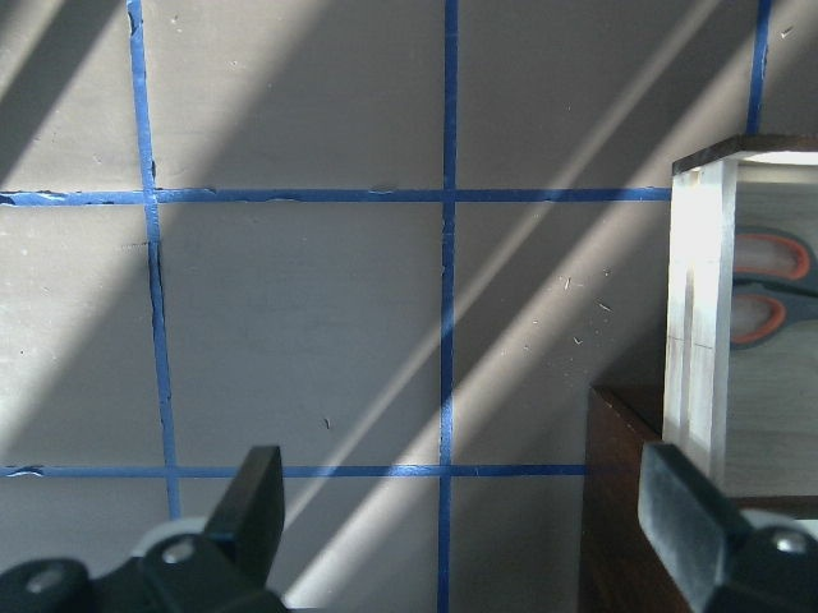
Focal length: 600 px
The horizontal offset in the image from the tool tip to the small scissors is 8.0 inches right.
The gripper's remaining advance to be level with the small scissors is 8.8 inches.
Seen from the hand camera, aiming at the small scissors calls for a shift up.
